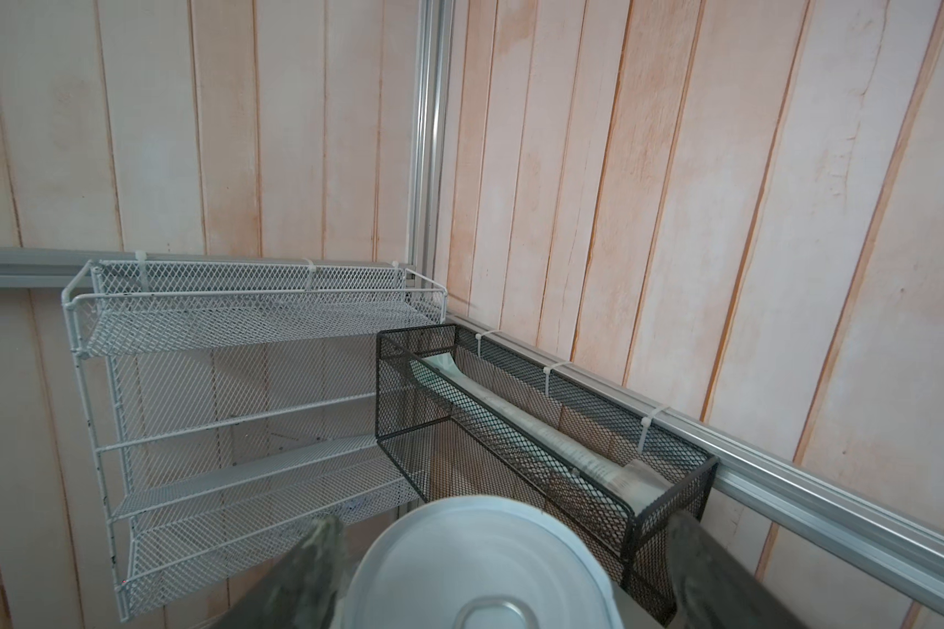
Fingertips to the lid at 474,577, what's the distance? 1.0 inches
